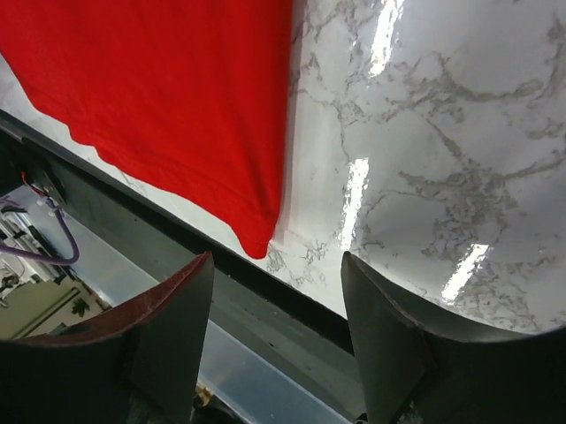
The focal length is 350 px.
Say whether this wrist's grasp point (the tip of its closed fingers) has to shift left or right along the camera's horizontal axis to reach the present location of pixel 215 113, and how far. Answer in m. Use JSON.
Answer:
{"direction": "left", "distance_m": 0.026}

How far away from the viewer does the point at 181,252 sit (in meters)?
0.291

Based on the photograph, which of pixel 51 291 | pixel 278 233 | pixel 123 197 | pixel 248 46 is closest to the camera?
pixel 248 46

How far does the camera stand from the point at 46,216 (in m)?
0.611

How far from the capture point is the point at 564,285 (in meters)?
0.104

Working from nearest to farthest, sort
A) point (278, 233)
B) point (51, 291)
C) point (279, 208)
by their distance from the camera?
point (279, 208) → point (278, 233) → point (51, 291)

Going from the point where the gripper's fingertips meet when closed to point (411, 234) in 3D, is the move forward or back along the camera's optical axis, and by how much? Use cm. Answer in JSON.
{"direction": "back", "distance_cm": 2.1}

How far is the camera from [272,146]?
13.7 cm

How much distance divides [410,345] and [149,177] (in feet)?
0.605

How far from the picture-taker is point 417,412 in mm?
71

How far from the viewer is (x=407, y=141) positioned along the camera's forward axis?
106 millimetres

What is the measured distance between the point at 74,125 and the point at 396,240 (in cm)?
21.5

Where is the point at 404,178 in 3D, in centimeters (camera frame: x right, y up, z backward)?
(4.1, 1.1, -11.5)

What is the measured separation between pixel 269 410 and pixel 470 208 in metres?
0.463

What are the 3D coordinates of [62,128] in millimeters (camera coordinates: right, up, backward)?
(-183, 71, -286)

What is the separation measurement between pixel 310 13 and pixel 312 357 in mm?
228

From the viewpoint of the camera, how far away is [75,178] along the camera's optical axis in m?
0.349

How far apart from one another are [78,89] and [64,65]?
1.5cm

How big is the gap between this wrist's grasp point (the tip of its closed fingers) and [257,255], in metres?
0.035

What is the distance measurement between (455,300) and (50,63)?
25.5 centimetres

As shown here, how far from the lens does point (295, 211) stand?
16.3 centimetres

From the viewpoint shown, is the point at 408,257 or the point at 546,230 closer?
the point at 546,230

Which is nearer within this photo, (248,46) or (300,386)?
(248,46)

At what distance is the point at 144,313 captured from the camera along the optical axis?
8.4 cm

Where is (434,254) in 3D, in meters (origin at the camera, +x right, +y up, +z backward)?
(0.057, -0.016, -0.128)

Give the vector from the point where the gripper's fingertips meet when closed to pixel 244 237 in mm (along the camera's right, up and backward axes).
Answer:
(-17, 8, -33)

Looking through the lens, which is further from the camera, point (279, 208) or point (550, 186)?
point (279, 208)
